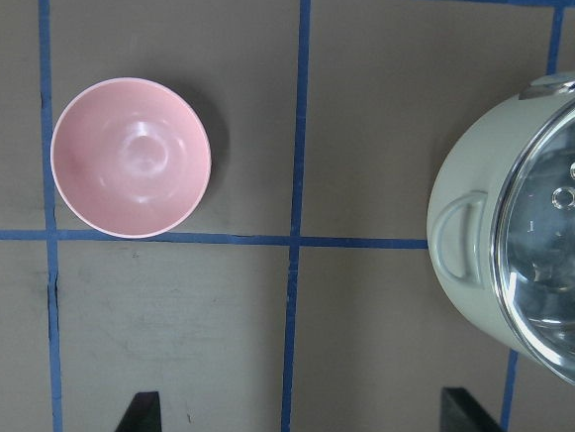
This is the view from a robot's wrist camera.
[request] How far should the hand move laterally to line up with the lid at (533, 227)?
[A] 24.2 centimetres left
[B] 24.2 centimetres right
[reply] B
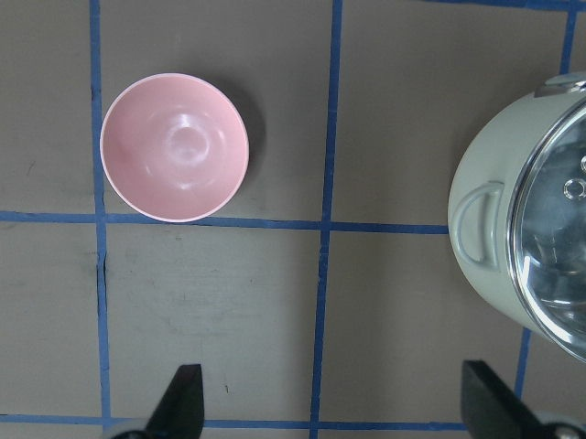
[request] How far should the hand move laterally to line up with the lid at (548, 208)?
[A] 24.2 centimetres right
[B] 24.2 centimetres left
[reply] A
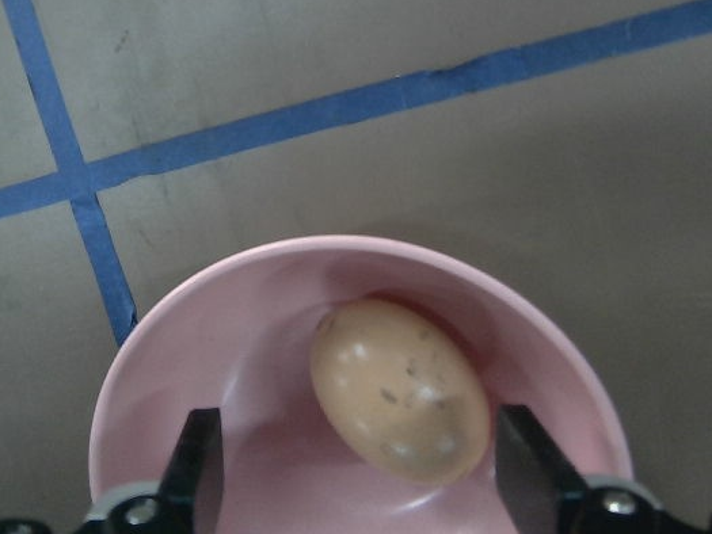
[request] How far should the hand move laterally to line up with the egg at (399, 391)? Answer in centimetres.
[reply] 1.2 centimetres right.
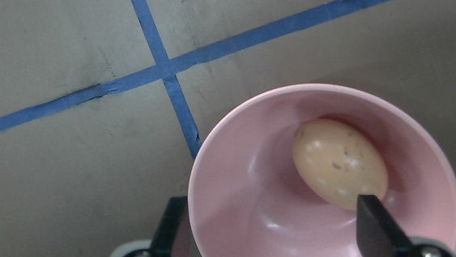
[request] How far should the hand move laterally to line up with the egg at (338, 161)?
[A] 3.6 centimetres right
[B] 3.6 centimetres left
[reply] A
